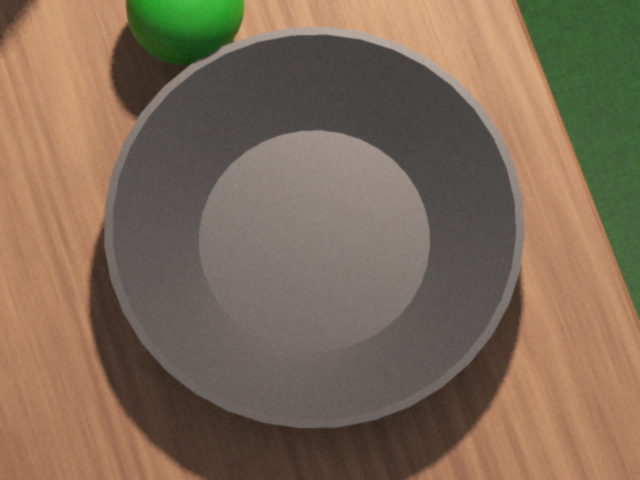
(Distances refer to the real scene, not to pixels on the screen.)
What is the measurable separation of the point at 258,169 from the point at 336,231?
0.120 feet

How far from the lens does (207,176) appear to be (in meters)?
1.013

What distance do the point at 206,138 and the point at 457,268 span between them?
10.2cm

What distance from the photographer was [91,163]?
102.0 cm

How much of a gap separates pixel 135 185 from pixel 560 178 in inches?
6.05

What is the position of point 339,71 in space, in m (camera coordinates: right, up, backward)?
(0.007, 0.061, -1.014)

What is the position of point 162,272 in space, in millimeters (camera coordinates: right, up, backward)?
(-56, -11, -995)

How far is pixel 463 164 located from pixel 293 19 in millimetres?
88

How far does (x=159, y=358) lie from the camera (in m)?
0.974

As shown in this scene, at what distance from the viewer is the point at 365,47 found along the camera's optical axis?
101.0cm

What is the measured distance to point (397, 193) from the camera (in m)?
1.013

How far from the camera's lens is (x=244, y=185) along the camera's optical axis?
3.325 ft

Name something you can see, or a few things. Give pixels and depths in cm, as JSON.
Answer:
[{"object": "plate", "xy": [314, 227], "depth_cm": 100.9}]

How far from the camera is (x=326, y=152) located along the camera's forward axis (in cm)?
101.7

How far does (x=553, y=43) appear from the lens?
6.143 ft
